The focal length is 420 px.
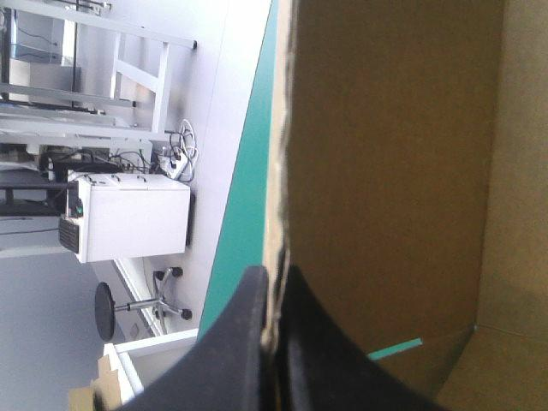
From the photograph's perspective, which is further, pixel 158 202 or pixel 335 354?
pixel 158 202

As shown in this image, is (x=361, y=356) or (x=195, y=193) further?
(x=195, y=193)

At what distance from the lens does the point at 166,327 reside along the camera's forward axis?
310.9cm

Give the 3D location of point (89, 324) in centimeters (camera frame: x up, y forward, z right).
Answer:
(-111.7, 339.2, -143.7)

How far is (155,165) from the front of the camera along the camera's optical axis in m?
3.139

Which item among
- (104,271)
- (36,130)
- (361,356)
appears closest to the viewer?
(361,356)

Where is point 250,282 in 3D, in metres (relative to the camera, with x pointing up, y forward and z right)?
(-0.024, 0.103, -0.005)

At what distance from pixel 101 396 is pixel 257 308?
8.002 ft

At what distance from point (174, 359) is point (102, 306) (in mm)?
801

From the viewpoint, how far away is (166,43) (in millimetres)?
2695

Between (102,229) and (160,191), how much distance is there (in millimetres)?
400

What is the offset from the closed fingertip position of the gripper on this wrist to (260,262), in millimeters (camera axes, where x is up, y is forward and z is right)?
(-66, 410, -14)

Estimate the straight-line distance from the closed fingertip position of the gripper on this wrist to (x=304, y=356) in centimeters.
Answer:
4.7

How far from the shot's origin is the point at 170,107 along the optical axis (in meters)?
3.041

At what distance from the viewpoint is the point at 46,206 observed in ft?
8.282

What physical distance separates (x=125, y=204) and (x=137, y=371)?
92.0cm

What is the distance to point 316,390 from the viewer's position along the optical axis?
0.063 meters

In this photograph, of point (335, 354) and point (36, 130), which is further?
point (36, 130)

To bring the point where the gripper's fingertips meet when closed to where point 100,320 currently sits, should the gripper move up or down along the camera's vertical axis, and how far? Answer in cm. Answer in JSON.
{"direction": "down", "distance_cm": 85.7}

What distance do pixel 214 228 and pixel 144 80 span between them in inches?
50.46

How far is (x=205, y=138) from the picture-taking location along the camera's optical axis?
2650 mm

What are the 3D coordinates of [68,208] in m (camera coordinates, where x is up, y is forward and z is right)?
(-0.146, 2.592, -1.229)

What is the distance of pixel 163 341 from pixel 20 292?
1.877 m

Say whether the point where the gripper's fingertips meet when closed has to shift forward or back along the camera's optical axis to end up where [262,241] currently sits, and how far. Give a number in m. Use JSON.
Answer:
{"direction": "forward", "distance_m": 0.405}

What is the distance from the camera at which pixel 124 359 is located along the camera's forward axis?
1.980 metres

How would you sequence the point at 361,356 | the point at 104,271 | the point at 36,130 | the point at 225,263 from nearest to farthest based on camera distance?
1. the point at 361,356
2. the point at 225,263
3. the point at 36,130
4. the point at 104,271

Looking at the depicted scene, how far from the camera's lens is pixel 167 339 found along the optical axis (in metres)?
2.221
